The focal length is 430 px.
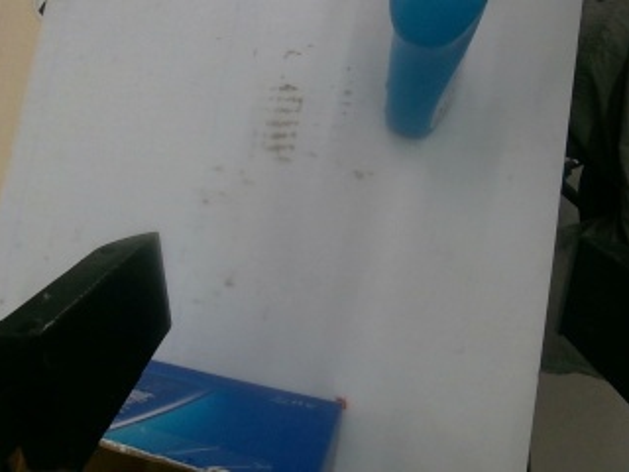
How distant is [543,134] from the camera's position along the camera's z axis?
13.63 inches

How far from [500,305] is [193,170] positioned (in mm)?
285

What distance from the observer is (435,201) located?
1.154 ft

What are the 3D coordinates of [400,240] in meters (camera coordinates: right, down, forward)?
(0.071, 0.004, 0.352)

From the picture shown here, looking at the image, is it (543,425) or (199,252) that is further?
(543,425)

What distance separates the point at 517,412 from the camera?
323 mm

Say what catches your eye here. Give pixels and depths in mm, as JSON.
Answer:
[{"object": "bottle", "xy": [429, 63], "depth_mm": 243}]

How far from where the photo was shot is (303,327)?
35.4 centimetres

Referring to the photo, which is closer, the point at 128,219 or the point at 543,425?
the point at 128,219

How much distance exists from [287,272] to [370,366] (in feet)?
0.34

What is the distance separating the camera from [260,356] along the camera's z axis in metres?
0.36

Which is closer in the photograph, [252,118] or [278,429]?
[278,429]

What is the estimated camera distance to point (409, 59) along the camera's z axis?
246 millimetres

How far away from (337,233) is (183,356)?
0.17m

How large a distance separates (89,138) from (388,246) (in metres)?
0.30

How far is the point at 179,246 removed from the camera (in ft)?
1.25

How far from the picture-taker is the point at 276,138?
1.242 feet

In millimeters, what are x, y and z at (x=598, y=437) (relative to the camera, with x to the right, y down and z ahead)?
(636, 451, 940)
